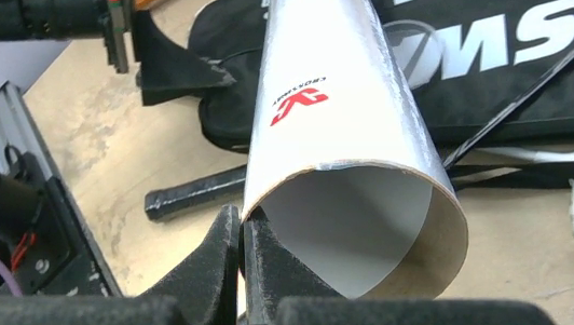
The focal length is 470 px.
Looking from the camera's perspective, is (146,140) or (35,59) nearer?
(146,140)

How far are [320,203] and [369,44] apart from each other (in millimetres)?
63

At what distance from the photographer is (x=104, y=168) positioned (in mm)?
507

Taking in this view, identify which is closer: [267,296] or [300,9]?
[267,296]

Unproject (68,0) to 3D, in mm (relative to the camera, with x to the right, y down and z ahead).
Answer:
(-160, -119, 330)

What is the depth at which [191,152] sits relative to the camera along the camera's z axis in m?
0.46

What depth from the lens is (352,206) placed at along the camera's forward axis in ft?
0.57

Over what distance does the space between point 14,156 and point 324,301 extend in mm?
663

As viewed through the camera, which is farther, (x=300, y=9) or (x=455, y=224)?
(x=300, y=9)

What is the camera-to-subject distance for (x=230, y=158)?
1.414 feet

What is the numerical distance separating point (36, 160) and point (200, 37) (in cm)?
26.6

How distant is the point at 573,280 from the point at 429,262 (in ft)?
0.55

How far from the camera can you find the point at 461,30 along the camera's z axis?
36.6cm

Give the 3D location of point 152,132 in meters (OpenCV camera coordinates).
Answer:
(-0.146, -0.033, 0.497)

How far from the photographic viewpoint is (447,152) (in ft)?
1.07

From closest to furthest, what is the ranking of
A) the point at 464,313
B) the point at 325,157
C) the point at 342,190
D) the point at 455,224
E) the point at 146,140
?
1. the point at 464,313
2. the point at 325,157
3. the point at 455,224
4. the point at 342,190
5. the point at 146,140

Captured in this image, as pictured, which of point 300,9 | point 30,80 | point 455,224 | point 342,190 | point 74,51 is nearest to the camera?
point 455,224

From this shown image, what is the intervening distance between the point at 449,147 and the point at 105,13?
10.14 inches

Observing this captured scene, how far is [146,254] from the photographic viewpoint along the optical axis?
0.42 meters

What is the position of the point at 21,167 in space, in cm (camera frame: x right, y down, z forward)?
(-32.4, 0.6, 54.3)

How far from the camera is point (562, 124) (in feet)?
0.97

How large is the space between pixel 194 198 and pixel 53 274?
187 millimetres

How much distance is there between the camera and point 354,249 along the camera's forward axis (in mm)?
171
